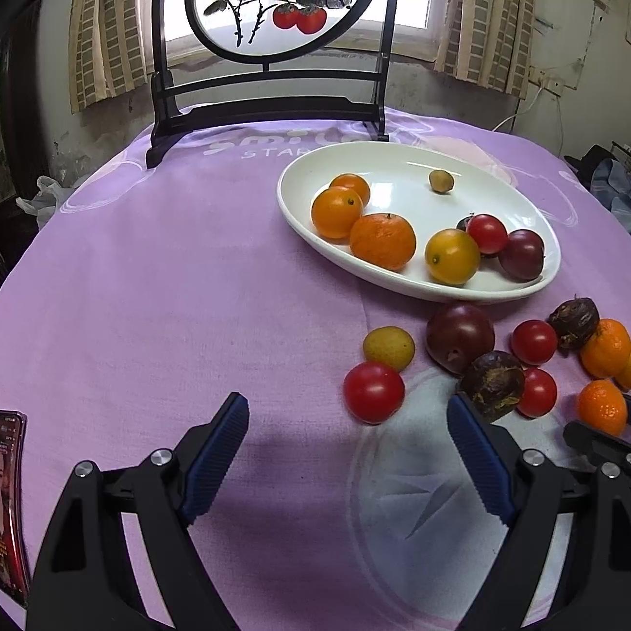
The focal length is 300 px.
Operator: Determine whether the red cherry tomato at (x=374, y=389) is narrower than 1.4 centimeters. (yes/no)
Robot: No.
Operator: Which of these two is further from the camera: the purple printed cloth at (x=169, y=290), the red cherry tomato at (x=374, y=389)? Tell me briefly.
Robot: The purple printed cloth is farther.
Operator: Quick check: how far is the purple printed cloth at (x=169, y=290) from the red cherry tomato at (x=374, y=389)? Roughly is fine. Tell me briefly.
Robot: About 16 centimeters, straight-line.
